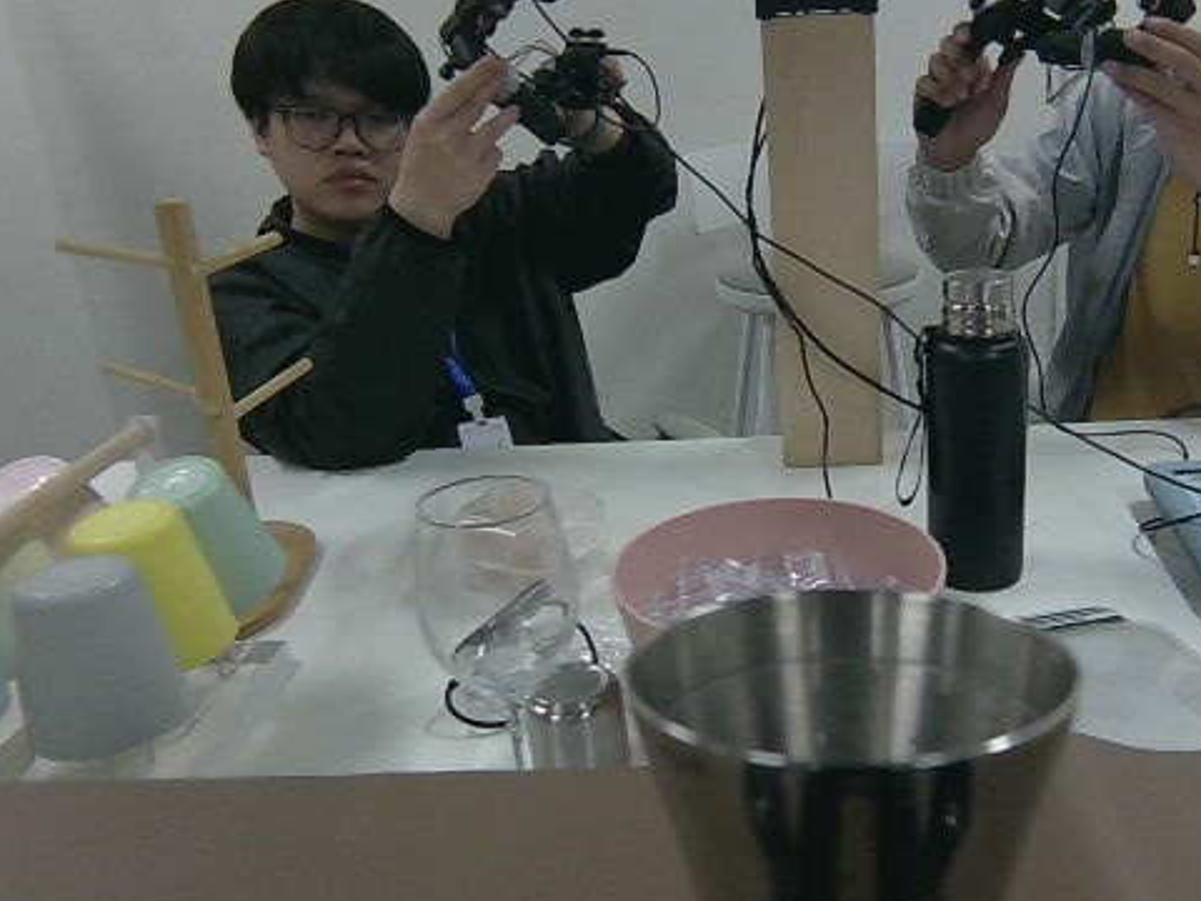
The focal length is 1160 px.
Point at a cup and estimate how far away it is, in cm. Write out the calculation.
Location: (246, 556)
Endpoints: (158, 464), (274, 591)
Size in the image = √((274 − 158)² + (591 − 464)²) = 172 px
Physical size ≈ 10.1 cm
Depth = focal length × physical size / size in the image = 1160 × 10.1 / 172 = 68.1 cm
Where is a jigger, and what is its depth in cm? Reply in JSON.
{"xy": [809, 782], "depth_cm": 13.6}
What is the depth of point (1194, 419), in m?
1.145
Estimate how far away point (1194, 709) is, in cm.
63.3
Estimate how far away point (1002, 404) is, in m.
0.787
